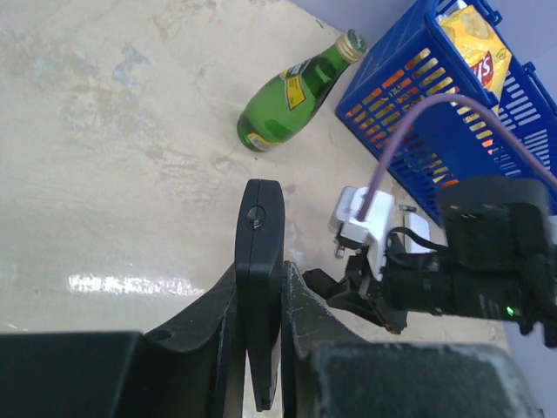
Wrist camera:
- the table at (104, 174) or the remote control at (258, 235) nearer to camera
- The remote control
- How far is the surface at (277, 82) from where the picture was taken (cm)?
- 36.6cm
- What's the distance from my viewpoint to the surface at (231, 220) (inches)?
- 15.5in
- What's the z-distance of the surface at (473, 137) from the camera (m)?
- 0.486m
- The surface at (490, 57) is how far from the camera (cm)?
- 48.9cm
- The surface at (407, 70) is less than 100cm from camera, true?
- Yes
